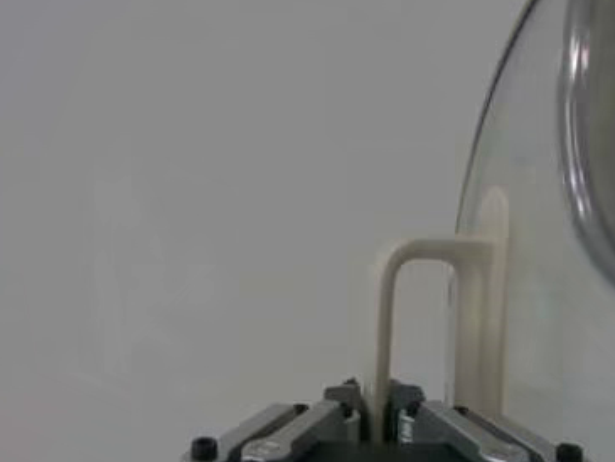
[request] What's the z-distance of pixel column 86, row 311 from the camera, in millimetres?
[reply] 556 millimetres.
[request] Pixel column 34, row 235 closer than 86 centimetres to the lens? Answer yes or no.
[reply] Yes.
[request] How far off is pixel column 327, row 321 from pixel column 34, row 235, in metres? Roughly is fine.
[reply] 0.30 metres.
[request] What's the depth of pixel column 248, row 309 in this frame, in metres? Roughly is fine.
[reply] 0.53 metres.
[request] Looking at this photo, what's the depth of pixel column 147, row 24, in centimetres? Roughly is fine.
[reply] 56 centimetres.
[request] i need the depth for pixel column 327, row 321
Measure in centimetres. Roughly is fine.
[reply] 52 centimetres.
